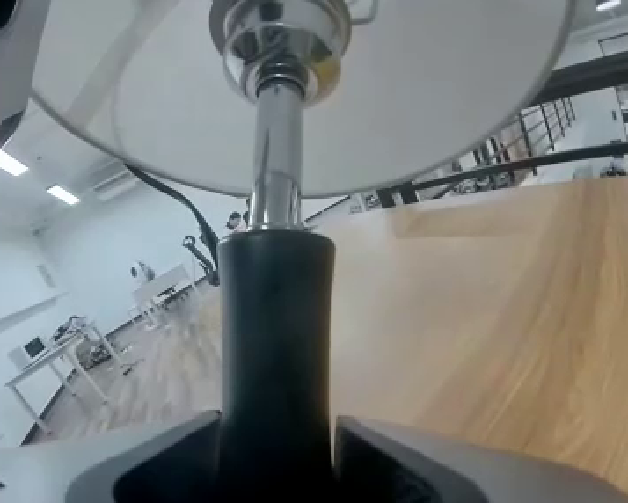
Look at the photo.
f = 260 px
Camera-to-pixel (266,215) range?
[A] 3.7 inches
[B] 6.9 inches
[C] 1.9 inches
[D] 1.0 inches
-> A
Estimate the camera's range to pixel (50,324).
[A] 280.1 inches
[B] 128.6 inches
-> B
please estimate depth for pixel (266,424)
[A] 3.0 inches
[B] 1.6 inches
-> A
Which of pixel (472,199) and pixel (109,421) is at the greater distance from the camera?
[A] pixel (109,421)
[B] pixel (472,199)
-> A
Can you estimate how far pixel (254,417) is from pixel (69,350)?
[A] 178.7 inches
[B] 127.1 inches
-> B
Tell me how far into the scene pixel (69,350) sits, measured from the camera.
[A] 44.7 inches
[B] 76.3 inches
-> B
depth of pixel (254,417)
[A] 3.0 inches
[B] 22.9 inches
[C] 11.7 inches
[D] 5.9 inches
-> A
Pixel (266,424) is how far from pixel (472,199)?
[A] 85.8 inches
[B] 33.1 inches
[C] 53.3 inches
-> B
